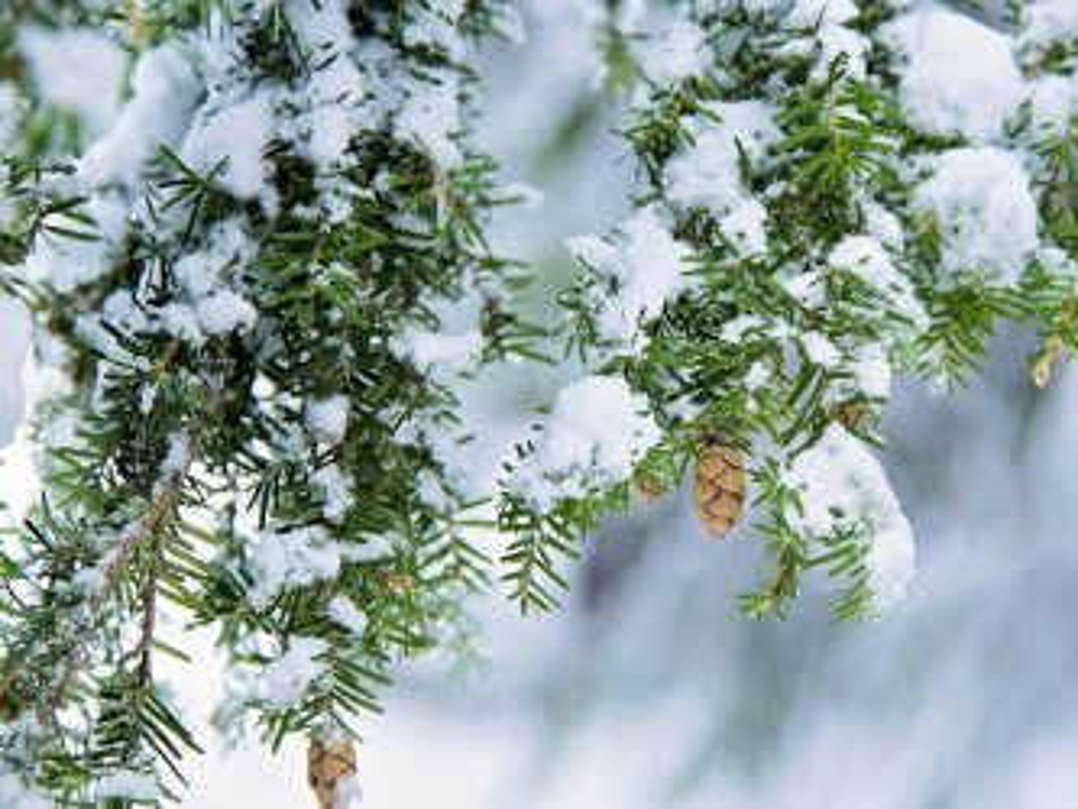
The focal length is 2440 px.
the small pine cone located at (720,487) real-world length = 0.7 inches
the small pine cone located at (720,487) measured width = 0.4 inches
